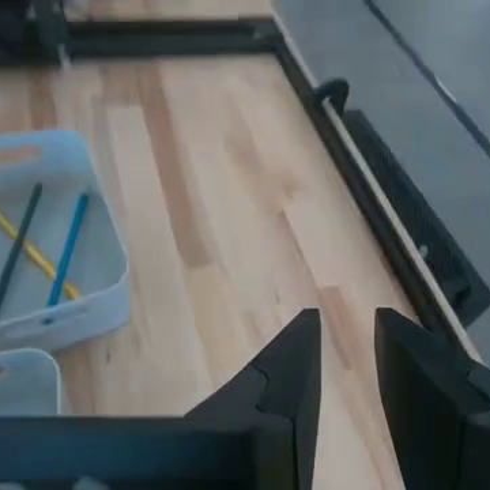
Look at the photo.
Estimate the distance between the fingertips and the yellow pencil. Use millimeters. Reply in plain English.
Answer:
Approximately 425 millimeters.
